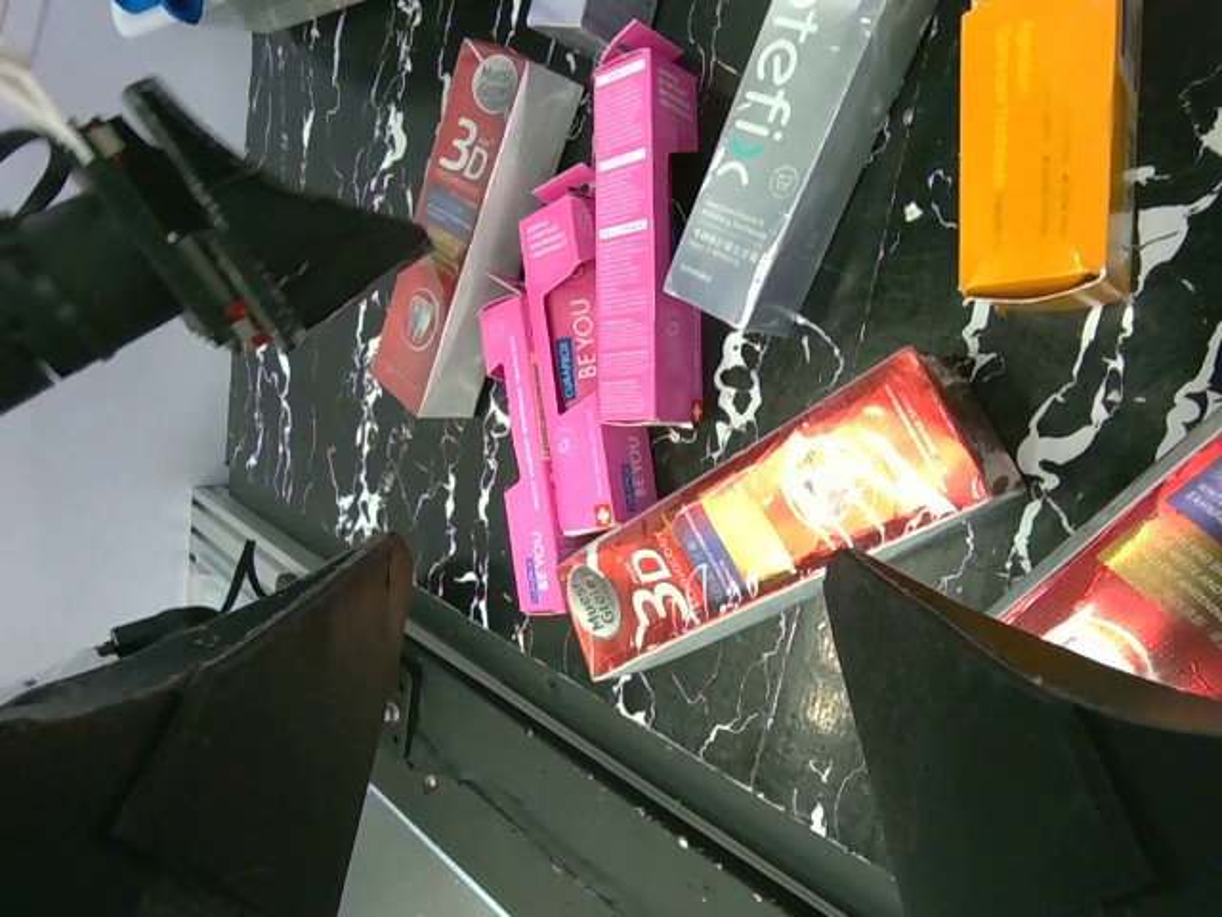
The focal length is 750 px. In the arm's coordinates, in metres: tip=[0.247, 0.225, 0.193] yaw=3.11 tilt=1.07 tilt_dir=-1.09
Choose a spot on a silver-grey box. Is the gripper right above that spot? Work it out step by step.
Silver-grey box: at (825, 71)
Spot straight below the gripper: (885, 523)
Gap right in the image ≈ -0.018 m
Gap up in the image ≈ 0.159 m
Image right, in the arm's axes = (cos(yaw), sin(yaw)) = (cos(3.11), sin(3.11)) = (-1.000, 0.032)
Image up, in the arm's axes = (-sin(yaw), cos(yaw)) = (-0.032, -1.000)
Move = gap right × image right + gap up × image up = -0.018 × (-1.000, 0.032) + 0.159 × (-0.032, -1.000) = (0.013, -0.160) m
Goal = tip + move = (0.247, 0.225) + (0.013, -0.160) = (0.260, 0.065) m
Length of the move = √(0.013² + (-0.160)²) = 0.161 m
Lined up (within 0.02 m)? 0.161 ≥ 0.02, so no
